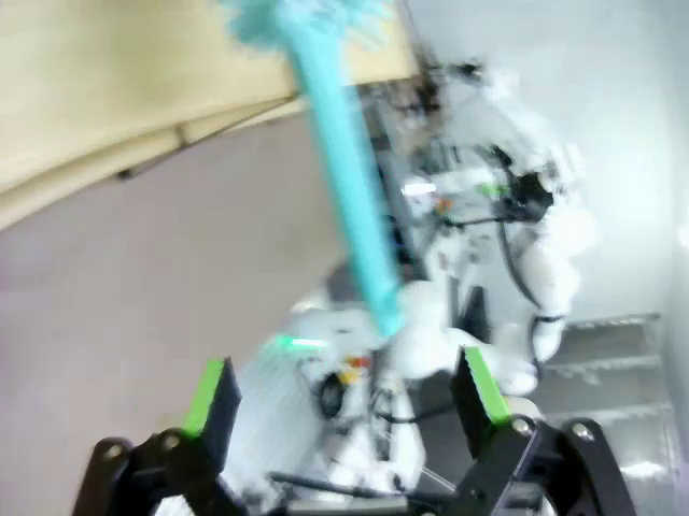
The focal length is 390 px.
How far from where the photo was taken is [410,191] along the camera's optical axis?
1.925m

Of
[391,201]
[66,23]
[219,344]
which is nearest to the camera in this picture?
[66,23]

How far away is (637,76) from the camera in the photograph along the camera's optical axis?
223.9cm

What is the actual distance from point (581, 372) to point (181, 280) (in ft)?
11.611

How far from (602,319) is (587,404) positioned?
1152mm

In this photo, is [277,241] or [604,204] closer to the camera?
[277,241]

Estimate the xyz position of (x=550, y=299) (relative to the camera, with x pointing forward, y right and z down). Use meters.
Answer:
(0.686, 0.398, 0.069)

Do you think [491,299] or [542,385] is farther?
[491,299]

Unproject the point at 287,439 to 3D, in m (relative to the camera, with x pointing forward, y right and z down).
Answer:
(1.000, -0.159, 0.485)

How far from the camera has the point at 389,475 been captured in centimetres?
128.4

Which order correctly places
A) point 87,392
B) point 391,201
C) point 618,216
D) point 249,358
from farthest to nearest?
point 618,216 → point 391,201 → point 249,358 → point 87,392

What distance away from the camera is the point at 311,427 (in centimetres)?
109.8

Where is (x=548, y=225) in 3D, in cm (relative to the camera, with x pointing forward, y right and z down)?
(69.2, 39.6, -7.6)

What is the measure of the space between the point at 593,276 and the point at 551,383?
3.679 feet

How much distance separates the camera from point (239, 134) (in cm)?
75.5

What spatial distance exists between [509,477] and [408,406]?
1.481 m

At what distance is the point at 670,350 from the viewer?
2.631 m

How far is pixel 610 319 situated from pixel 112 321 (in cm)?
426.0

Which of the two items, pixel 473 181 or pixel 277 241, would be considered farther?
pixel 473 181

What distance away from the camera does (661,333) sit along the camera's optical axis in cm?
292.3

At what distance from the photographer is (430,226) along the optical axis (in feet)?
7.198

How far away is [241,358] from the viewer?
0.711 meters

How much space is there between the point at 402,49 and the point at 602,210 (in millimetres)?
3151
